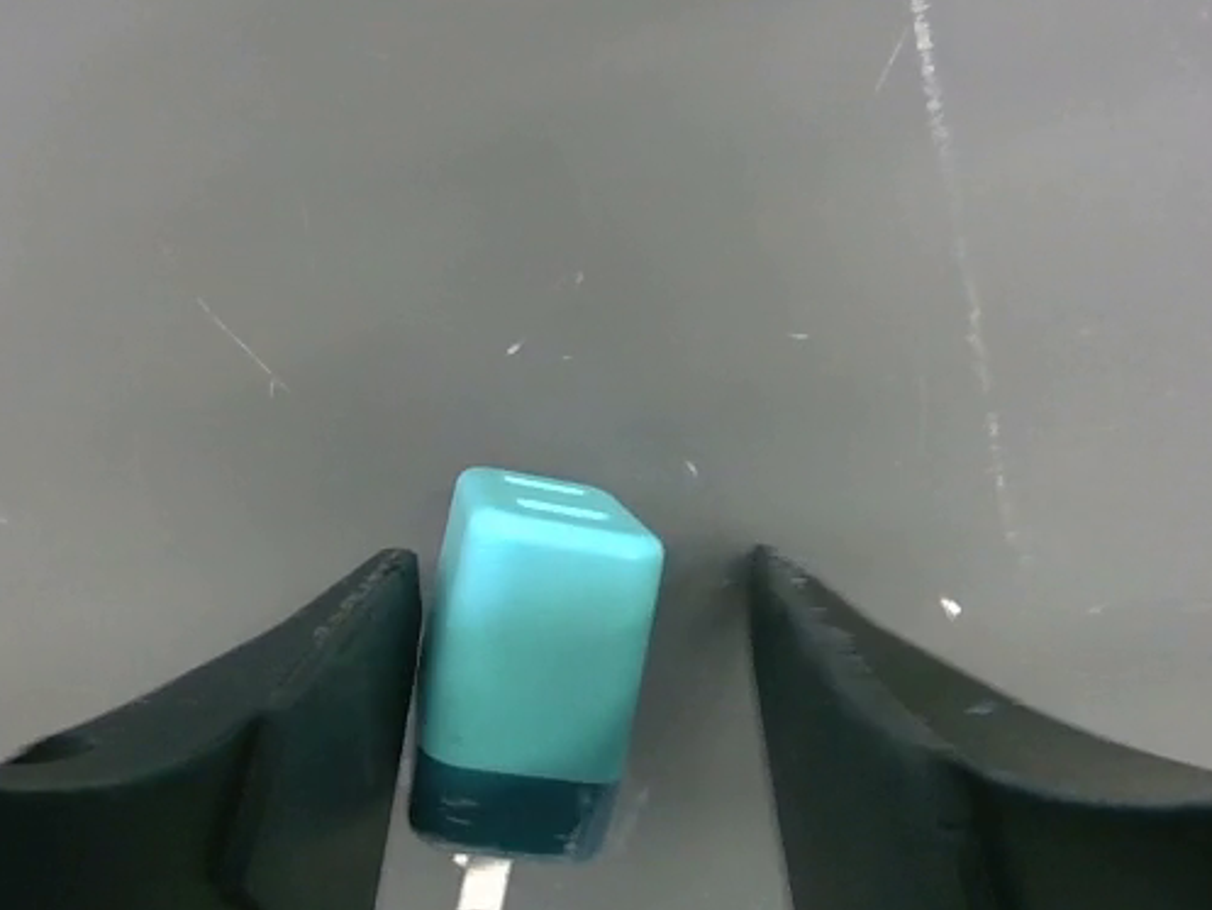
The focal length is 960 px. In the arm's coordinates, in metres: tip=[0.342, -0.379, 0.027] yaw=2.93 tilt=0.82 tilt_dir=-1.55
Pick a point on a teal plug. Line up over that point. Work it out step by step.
Teal plug: pixel (549, 567)
Spot straight below the gripper: (581, 575)
Error right in the image ~ 0.004 m
Error up in the image ~ 0.008 m
Image right, in the arm's axes = (cos(yaw), sin(yaw)) = (cos(2.93), sin(2.93)) = (-0.978, 0.210)
Image up, in the arm's axes = (-sin(yaw), cos(yaw)) = (-0.210, -0.978)
Move = error right * image right + error up * image up = 0.004 * (-0.978, 0.210) + 0.008 * (-0.210, -0.978) = (-0.006, -0.007) m
Target = tip + move = (0.342, -0.379) + (-0.006, -0.007) = (0.336, -0.386) m
Length of the move = sqrt((-0.006)**2 + (-0.007)**2) = 0.009 m
Lined up to begin with (within 0.02 m)? 0.009 < 0.02, so yes
